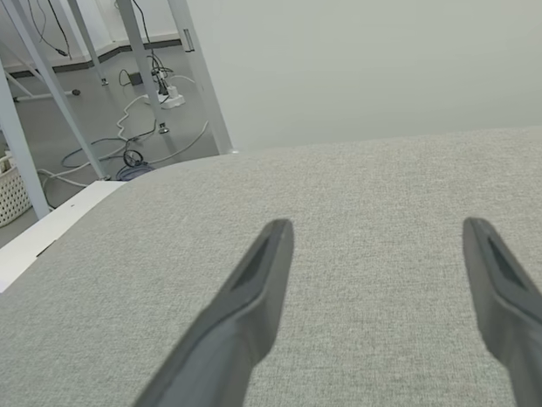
- What's the depth to point (222, 248)?
A. 11.1 centimetres
B. 34.0 centimetres
C. 19.4 centimetres
D. 6.3 centimetres
- B.
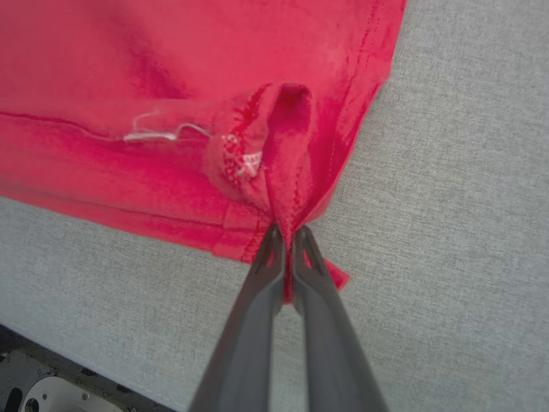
- What's the depth to point (337, 171)?
A. 23.9 centimetres
B. 13.8 centimetres
C. 41.1 centimetres
D. 8.0 centimetres
- B.
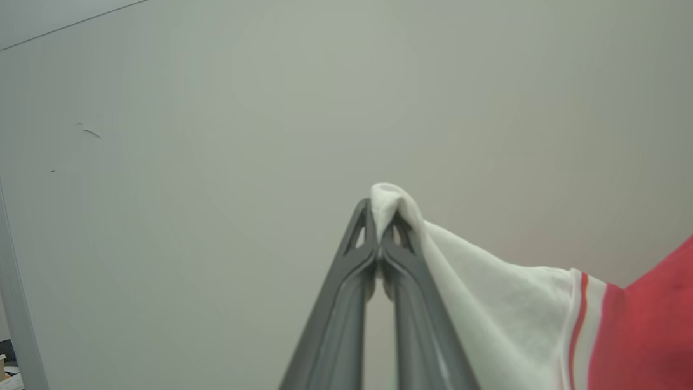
- What's the depth to the pale wall at (277, 96)?
A. 42.1 centimetres
B. 92.4 centimetres
- A.
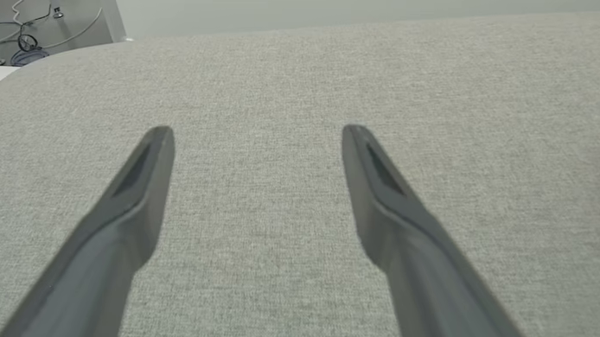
- What's the depth to point (137, 18)?
A. 41.6 centimetres
B. 105.8 centimetres
C. 66.3 centimetres
- C.
